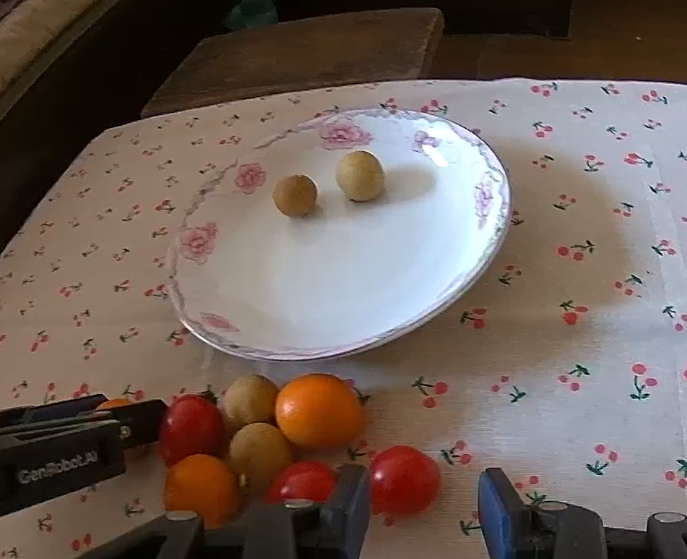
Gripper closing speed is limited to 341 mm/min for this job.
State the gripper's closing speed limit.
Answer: 341 mm/min
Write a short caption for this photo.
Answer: Sorting small fruit on a cherry-print tablecloth
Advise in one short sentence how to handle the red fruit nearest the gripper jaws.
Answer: Grip it gently around its sides so the skin doesn't split.
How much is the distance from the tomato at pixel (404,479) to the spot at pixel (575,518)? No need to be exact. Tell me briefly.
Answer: distance from the tomato at pixel (404,479) to the spot at pixel (575,518) is roughly 0.11 metres
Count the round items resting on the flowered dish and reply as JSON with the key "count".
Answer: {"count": 2}
